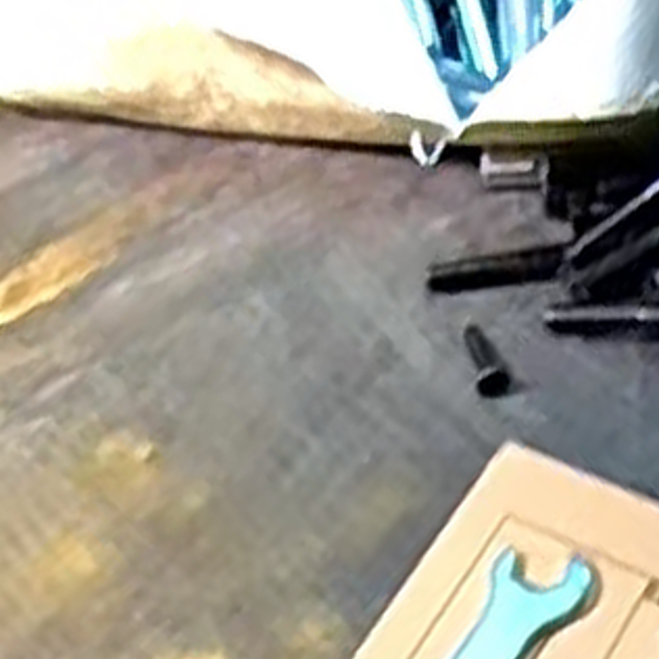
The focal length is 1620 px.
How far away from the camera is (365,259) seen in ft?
1.878

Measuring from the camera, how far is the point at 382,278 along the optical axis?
1.858 feet

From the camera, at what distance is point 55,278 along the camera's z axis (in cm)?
57.6

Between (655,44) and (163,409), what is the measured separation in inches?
7.77

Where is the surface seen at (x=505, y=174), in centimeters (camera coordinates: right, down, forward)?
(6.5, -5.8, 59.9)

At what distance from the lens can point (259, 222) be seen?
0.594 meters

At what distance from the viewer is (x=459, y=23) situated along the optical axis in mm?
632

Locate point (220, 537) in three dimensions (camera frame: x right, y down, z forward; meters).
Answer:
(-0.032, 0.062, 0.493)

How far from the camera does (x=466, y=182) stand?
1.966ft

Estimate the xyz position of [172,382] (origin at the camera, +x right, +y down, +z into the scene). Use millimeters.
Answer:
(-51, 17, 540)

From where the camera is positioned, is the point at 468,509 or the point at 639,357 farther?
the point at 639,357

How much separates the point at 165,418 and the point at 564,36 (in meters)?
0.177

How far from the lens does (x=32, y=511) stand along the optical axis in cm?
50.7

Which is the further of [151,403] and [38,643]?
[151,403]

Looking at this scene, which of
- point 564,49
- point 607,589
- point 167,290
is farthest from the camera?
point 167,290

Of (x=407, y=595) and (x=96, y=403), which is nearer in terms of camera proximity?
(x=407, y=595)

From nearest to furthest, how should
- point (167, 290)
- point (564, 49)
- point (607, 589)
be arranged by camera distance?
point (607, 589) < point (564, 49) < point (167, 290)

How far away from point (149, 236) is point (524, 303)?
13.8cm

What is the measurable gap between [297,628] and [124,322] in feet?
0.466

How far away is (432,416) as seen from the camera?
0.521 m

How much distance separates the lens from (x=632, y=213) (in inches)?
21.37

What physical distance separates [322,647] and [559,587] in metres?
0.069
